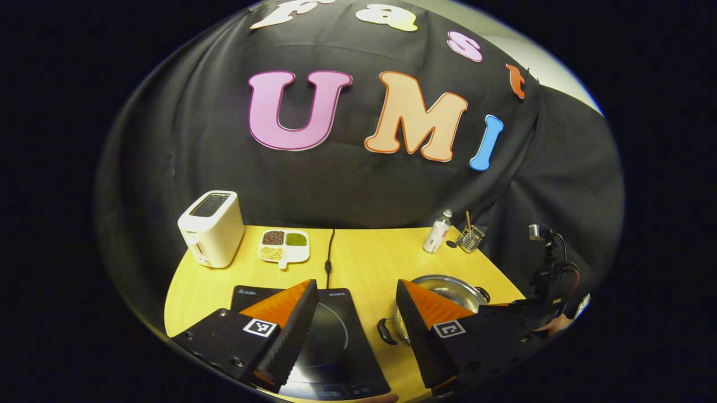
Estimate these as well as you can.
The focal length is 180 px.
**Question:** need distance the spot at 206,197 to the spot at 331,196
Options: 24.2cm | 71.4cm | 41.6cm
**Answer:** 41.6cm

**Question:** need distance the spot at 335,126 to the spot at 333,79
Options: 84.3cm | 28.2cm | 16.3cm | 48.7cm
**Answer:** 16.3cm

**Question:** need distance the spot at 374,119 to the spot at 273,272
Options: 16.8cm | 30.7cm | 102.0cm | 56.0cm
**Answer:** 56.0cm

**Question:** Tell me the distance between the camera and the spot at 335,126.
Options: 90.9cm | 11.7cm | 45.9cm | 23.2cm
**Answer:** 45.9cm

